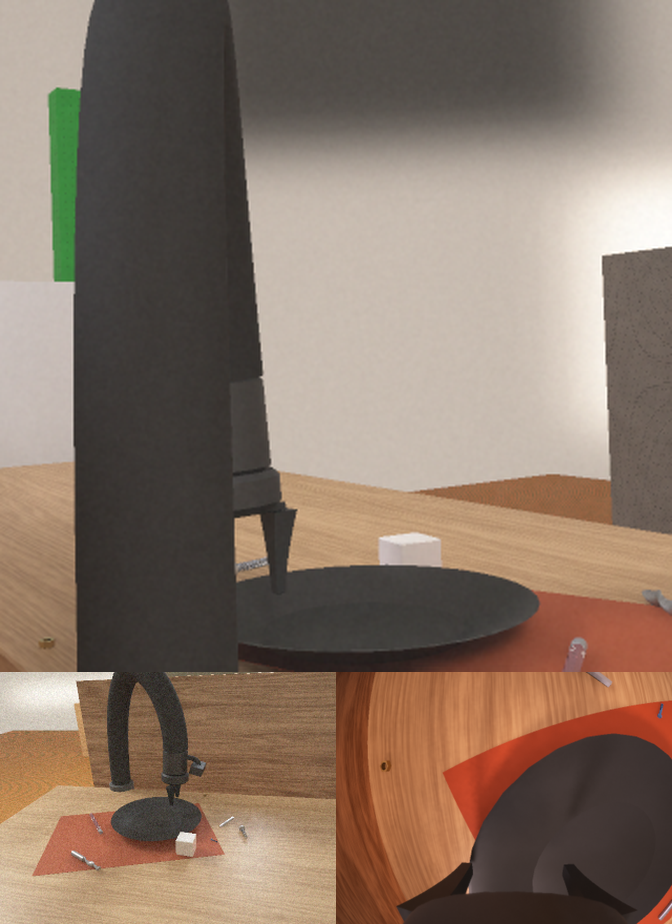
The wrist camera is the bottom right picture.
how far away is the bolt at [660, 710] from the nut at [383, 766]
0.271 metres.
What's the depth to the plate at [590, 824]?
0.121 metres.
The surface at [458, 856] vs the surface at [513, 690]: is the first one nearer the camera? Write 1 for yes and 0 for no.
0
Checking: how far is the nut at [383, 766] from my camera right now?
0.122 metres.
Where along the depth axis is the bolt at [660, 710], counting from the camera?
0.097 metres.
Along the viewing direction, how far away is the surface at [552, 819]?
0.117 metres.
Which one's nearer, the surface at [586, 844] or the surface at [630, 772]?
The surface at [630, 772].
